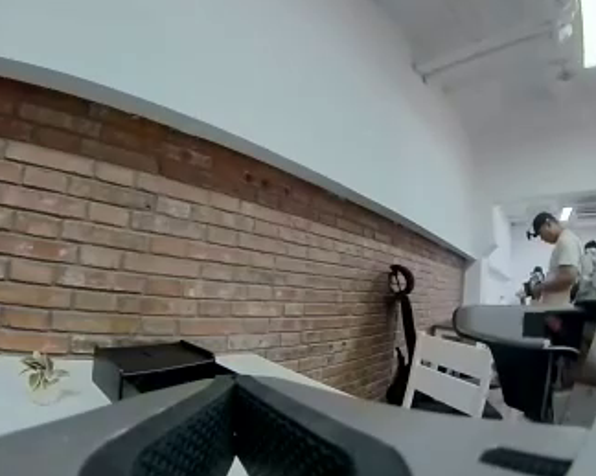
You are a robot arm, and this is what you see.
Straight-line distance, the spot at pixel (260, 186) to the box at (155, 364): 70.7 cm.
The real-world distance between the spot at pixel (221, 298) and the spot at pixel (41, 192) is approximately 61.5 cm.
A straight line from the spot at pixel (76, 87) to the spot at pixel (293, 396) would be 77.5 cm long.
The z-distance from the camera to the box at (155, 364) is 48.6 cm.
